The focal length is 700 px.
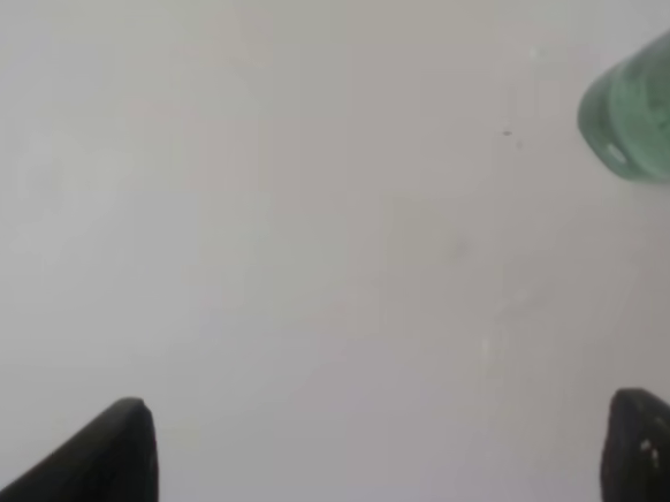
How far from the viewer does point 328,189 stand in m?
0.388

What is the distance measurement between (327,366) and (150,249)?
118mm

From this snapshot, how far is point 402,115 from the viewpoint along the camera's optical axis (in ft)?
1.266

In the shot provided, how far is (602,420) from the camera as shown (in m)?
0.390

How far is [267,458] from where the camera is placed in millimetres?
393

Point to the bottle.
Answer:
(657, 114)

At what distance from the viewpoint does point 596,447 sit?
39.0 centimetres

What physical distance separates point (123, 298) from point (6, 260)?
0.067 m

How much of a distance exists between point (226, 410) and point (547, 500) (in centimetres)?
18.7

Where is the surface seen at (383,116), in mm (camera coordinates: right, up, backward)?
(27, 74, -386)

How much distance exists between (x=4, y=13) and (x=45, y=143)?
0.074 m

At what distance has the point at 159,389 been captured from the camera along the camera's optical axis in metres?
0.393

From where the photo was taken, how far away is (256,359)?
0.392m

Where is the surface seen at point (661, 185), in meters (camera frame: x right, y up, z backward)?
(0.180, 0.036, -0.385)

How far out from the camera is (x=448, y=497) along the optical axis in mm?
393
